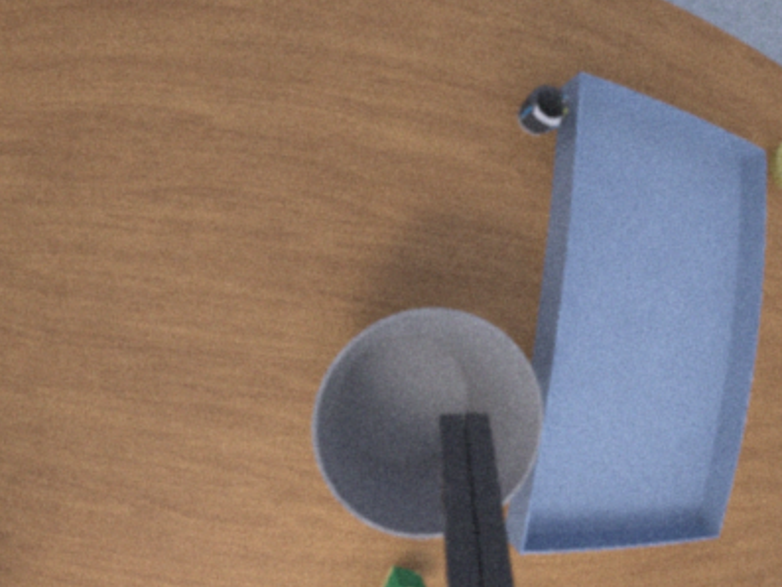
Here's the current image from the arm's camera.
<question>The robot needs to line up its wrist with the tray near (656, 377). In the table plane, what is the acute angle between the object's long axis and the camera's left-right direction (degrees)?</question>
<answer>82°</answer>
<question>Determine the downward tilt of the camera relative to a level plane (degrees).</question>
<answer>81°</answer>
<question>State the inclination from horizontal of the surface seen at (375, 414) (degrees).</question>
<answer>0°</answer>
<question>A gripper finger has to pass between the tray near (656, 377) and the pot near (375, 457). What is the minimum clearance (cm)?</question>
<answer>4 cm</answer>
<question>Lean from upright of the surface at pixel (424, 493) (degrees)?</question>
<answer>11°</answer>
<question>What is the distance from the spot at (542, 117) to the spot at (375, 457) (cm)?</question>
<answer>26 cm</answer>
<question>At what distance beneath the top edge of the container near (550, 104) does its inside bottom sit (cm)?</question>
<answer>3 cm</answer>
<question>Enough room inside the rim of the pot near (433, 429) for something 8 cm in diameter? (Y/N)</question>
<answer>Y</answer>
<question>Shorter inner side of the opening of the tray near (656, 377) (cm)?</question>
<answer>20 cm</answer>
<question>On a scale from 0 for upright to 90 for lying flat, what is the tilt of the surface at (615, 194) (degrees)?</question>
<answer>90°</answer>
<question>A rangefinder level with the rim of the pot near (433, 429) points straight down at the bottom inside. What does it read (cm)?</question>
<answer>8 cm</answer>
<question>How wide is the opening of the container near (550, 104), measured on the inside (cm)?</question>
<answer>2 cm</answer>
